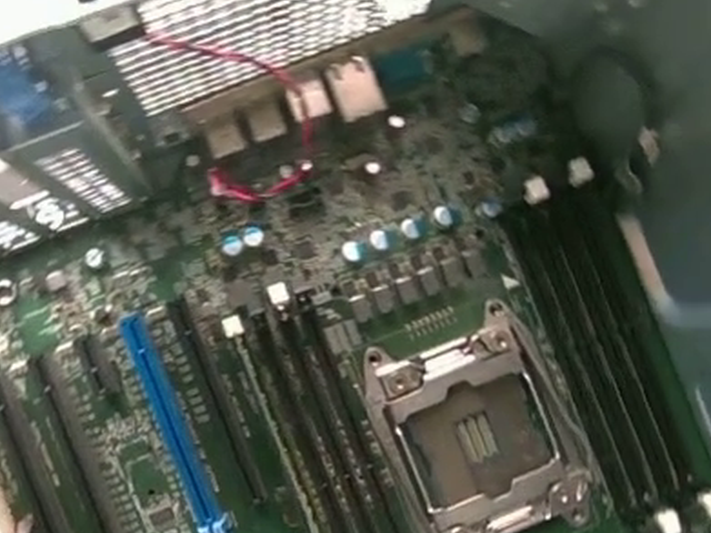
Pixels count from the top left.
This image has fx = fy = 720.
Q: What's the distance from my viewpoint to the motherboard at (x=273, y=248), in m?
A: The depth is 0.304 metres.
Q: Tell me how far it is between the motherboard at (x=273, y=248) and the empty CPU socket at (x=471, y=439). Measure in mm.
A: I'd say 116 millimetres.
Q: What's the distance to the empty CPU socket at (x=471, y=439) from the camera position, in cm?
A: About 30.2 centimetres from the camera.
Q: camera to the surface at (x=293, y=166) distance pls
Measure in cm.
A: It's roughly 30.7 centimetres from the lens.
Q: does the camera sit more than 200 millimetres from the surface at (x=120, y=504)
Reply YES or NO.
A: YES
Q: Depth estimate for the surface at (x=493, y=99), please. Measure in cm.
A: Estimated at 32.1 centimetres.
